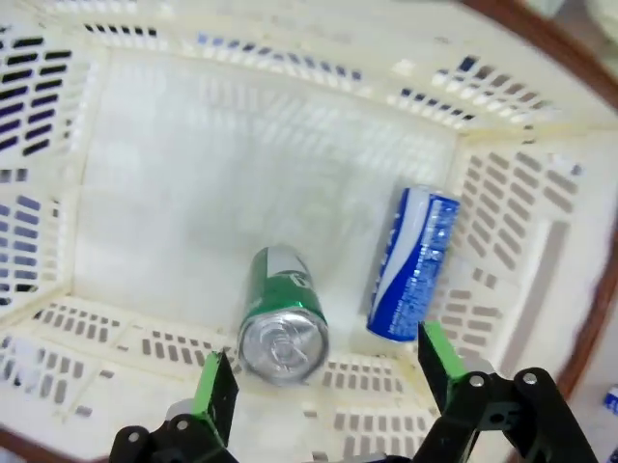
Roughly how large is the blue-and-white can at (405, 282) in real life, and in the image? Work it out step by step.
True size ≈ 13.0 cm
Opposite edges: (388, 339), (433, 192)
Size in pixels = √((433 − 388)² + (339 − 192)²) = 154 px
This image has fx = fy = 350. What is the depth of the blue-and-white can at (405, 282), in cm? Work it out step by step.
Depth = focal length × true size / size in pixels = 350 × 13.0 / 154 = 29.5 cm
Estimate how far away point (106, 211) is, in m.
0.28
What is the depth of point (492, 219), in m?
0.24
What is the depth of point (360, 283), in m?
0.32
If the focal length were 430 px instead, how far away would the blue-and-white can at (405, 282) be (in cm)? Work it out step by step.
Depth = focal length × true size / size in pixels = 430 × 13.0 / 154 = 36.3 cm
